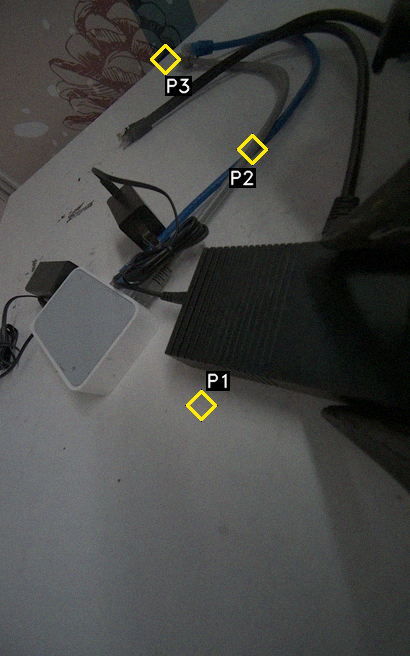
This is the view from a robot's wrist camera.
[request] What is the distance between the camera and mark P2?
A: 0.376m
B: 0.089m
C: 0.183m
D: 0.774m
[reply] C
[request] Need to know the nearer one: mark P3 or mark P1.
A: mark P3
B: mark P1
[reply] B
